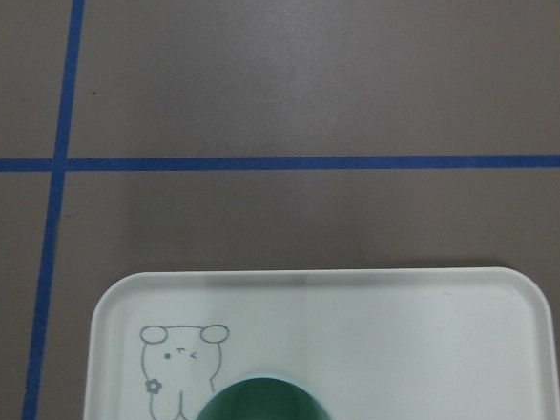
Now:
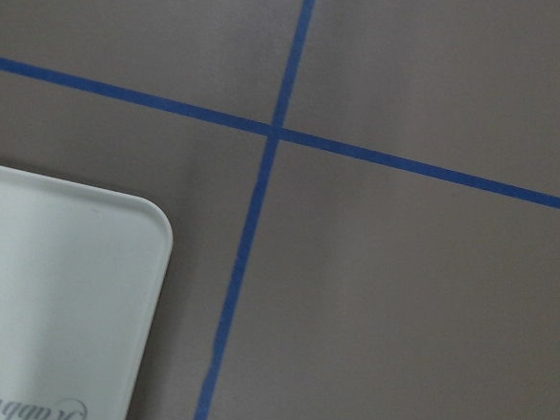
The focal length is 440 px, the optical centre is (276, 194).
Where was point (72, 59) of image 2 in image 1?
[368, 142]
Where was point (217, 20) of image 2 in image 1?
[494, 64]
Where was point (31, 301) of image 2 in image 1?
[418, 411]
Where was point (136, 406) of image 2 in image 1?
out of view
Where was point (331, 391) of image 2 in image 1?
out of view
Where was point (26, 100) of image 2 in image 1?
[338, 195]
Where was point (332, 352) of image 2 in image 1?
out of view
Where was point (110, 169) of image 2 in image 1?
[446, 245]
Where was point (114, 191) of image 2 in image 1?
[459, 267]
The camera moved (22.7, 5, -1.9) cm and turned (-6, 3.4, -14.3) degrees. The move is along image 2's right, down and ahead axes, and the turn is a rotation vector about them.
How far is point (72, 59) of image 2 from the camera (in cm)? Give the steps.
Same point in image 1: (368, 142)
Lens distortion: small
With the camera's turn undone = (368, 142) rotated by (6, -3.4, 14.3) degrees = (358, 117)
Disparity in x = 358 − 72 = 286 px
Pixels from centre = 358 − 276 = 82 px
Depth = (focal length × move right − pixels from centre × move ahead) / disparity = (440 × 22.7 − 82 × (-1.9)) / 286 = (9988 − (-155.8)) / 286 = 10143.8 / 286 = 35.5 cm
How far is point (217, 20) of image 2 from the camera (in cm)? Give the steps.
Same point in image 1: (494, 64)
Lens distortion: small
With the camera's turn undone = (494, 64) rotated by (6, -3.4, 14.3) degrees = (499, 73)
Disparity in x = 499 − 217 = 282 px
Pixels from centre = 499 − 276 = 223 px
Depth = (focal length × move right − pixels from centre × move ahead) / disparity = (440 × 22.7 − 223 × (-1.9)) / 282 = (9988 − (-423.7)) / 282 = 10411.7 / 282 = 36.9 cm
